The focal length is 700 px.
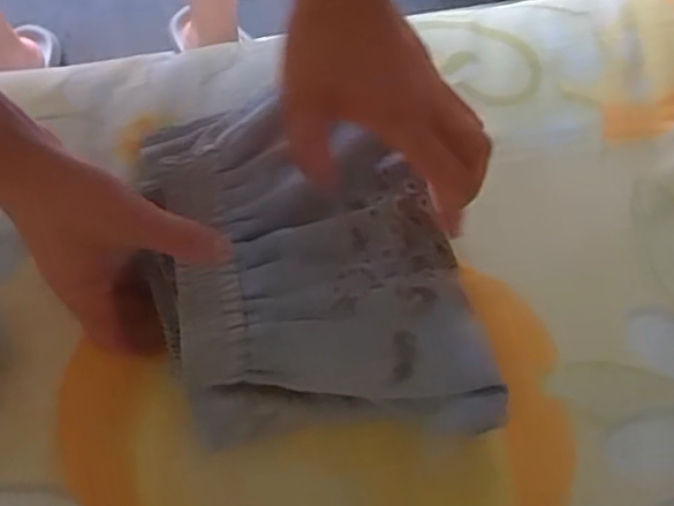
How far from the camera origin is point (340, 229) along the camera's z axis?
1.429ft

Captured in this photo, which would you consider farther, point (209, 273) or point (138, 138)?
point (138, 138)

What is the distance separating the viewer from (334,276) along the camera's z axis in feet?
1.41

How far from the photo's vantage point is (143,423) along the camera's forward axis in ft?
1.49

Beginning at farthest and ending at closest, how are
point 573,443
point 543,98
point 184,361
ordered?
point 543,98 > point 573,443 > point 184,361

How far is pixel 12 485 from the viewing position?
1.407ft

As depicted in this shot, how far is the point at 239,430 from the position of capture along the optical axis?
43.4 cm

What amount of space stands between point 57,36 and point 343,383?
0.78m

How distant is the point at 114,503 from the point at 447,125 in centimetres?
30.4

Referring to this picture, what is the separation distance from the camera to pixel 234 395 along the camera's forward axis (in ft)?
1.38

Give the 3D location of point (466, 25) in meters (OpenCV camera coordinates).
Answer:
(0.099, -0.178, 0.548)

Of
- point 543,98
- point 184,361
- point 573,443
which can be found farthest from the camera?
point 543,98

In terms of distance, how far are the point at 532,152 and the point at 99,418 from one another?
0.34 m

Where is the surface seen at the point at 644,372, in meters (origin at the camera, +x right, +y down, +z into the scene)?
(0.191, 0.073, 0.481)

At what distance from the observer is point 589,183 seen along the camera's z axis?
19.91 inches

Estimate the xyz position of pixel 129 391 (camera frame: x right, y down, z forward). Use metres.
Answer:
(-0.137, 0.090, 0.457)

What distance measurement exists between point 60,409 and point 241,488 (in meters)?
0.13

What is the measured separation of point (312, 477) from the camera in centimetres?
44.7

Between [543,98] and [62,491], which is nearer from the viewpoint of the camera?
[62,491]

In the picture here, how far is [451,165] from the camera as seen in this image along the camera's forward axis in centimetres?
39.2

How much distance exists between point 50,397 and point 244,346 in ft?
0.47

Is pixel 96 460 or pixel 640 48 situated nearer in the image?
pixel 96 460

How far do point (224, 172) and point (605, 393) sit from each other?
0.912ft
